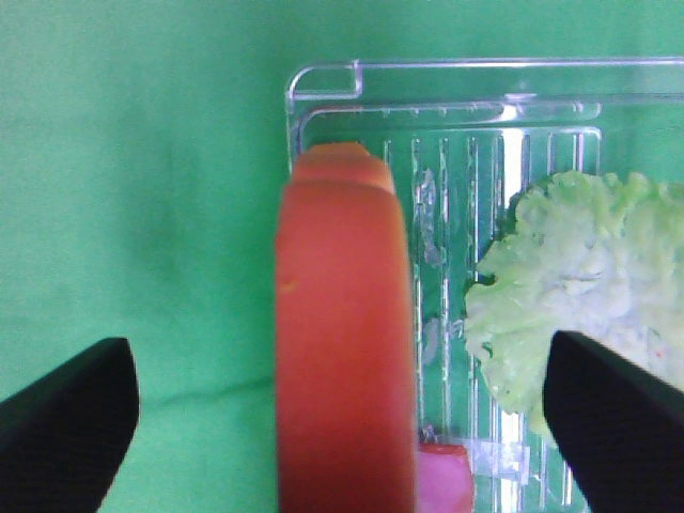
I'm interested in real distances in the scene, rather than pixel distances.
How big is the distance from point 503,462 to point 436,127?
0.470ft

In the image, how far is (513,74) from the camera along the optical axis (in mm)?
202

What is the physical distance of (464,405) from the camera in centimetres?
22.0

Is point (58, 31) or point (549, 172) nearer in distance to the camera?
point (58, 31)

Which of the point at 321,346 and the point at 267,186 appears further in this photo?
the point at 267,186

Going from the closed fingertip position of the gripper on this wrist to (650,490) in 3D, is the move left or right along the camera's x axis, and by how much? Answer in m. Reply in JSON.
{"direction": "right", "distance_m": 0.050}

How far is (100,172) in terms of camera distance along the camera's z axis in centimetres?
18.6

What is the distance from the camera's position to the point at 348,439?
7.8 cm

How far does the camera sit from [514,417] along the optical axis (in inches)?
8.82

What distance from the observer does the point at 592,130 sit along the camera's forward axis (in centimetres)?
21.0

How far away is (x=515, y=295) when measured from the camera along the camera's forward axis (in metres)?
0.209

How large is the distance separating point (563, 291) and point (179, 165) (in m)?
0.153

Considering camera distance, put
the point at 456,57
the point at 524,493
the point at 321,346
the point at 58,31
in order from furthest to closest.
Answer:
the point at 524,493 > the point at 456,57 > the point at 58,31 > the point at 321,346

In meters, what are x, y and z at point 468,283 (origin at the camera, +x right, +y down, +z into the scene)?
(0.052, 0.020, 0.212)

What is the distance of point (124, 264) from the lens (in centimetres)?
19.1

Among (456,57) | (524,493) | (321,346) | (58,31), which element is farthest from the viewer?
(524,493)

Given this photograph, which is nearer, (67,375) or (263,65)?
(67,375)

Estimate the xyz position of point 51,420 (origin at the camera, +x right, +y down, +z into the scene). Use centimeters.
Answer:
(-4.8, 3.1, 8.8)

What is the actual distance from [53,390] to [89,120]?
11.8 cm

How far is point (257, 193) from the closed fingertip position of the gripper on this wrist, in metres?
0.092

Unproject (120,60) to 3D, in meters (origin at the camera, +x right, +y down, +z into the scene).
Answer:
(-0.075, -0.059, 0.181)

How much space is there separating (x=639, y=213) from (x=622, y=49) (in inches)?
2.67

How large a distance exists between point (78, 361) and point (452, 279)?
14.4 centimetres

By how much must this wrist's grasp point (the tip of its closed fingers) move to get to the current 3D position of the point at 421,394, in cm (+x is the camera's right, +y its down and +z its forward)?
(3.3, 3.4, 9.5)

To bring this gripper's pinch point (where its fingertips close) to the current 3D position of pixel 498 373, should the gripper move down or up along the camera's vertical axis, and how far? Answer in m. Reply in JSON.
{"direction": "down", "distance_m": 0.026}

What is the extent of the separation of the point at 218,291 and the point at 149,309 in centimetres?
2.6

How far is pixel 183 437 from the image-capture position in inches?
8.03
